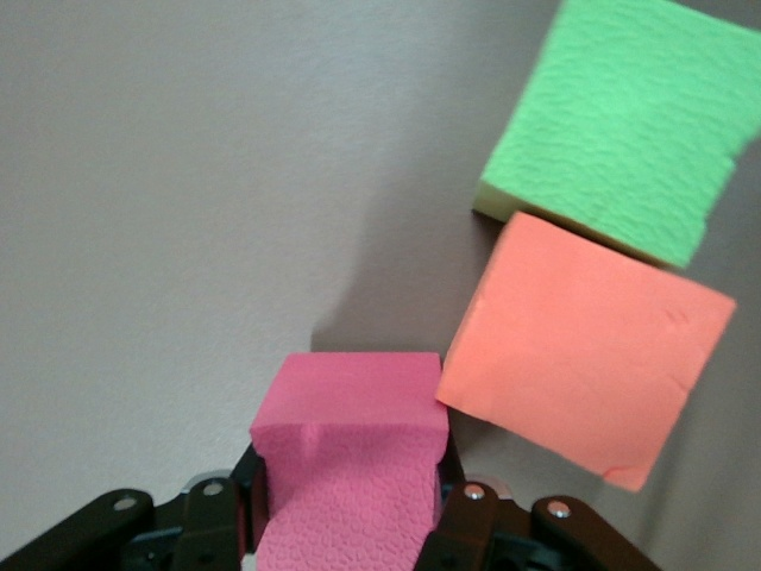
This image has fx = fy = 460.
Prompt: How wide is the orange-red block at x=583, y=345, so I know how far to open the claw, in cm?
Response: ~6.3 centimetres

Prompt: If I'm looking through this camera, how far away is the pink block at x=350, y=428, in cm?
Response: ~12.6 centimetres

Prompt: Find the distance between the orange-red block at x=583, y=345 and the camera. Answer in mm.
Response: ~126 millimetres

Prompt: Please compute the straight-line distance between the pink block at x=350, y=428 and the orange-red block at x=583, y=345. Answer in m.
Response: ~0.068 metres

